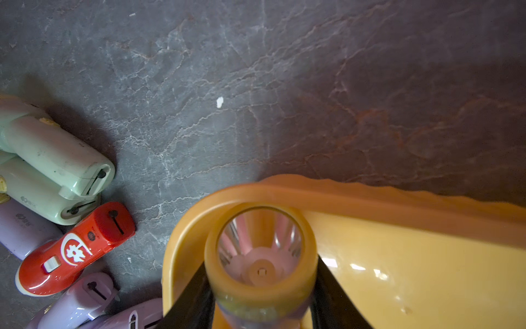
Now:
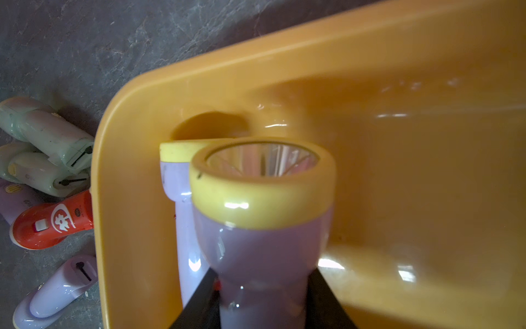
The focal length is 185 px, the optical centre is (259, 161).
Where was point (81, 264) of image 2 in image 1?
[94, 284]
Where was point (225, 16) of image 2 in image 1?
[299, 50]
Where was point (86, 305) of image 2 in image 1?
hidden
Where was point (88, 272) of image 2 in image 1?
[102, 291]
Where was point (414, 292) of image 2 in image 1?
out of view
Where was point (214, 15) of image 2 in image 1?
[283, 44]
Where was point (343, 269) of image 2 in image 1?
out of view
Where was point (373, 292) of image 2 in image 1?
out of view
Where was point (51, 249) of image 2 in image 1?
hidden
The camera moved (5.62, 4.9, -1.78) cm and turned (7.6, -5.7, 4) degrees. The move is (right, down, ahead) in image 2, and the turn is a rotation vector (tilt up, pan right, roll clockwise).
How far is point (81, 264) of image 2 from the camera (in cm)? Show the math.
Match in image 1: (94, 284)
Lens distortion: small, but non-square pixels can throw off triangulation
Estimated depth ~ 20.4 cm
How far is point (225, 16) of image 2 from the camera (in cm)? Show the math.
Match in image 1: (299, 50)
Lens distortion: small, but non-square pixels can throw off triangulation
Estimated depth ~ 13.4 cm
